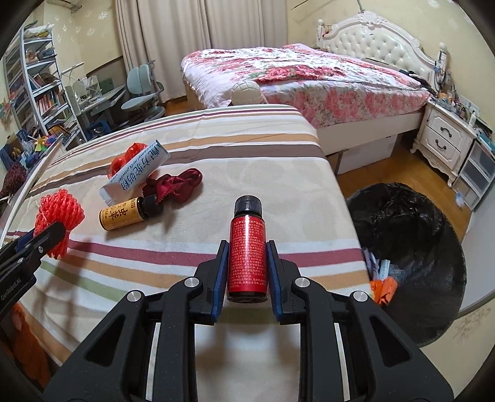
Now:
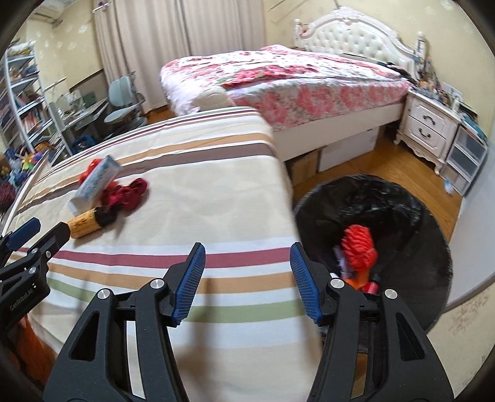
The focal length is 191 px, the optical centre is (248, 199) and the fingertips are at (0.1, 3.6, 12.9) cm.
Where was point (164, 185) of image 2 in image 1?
[219, 178]
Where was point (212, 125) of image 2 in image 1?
[258, 120]
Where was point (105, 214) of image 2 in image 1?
[153, 205]
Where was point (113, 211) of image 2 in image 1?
[161, 203]
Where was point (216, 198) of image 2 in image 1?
[280, 197]
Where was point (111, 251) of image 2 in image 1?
[161, 248]
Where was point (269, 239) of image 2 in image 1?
[337, 240]
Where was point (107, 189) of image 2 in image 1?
[151, 178]
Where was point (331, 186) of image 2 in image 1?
[367, 191]
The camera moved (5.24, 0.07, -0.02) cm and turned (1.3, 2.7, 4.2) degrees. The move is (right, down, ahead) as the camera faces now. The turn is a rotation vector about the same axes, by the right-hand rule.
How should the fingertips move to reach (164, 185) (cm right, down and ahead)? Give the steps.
Same point in image 1: (219, 178)
Lens distortion: too large to triangulate
Depth: about 20.2 cm
Right of the camera: about -9.5 cm
Down from the camera: about -1.7 cm
From the fingertips = (right, down, depth) - fingertips = (-9.5, -1.7, 20.2) - (0.1, 3.6, 12.9) = (-9.6, -5.3, 7.3) cm
Would closing now pinch that exact spot? no
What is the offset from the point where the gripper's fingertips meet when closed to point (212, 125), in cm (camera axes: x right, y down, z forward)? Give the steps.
Same point in image 1: (258, 120)
Lens distortion: too large to triangulate
Depth: about 30.3 cm
Right of the camera: about -6.2 cm
Down from the camera: about -12.7 cm
From the fingertips = (right, down, depth) - fingertips = (-6.2, -12.7, 30.3) - (0.1, 3.6, 12.9) = (-6.3, -16.3, 17.4) cm
Would closing now pinch that exact spot? no
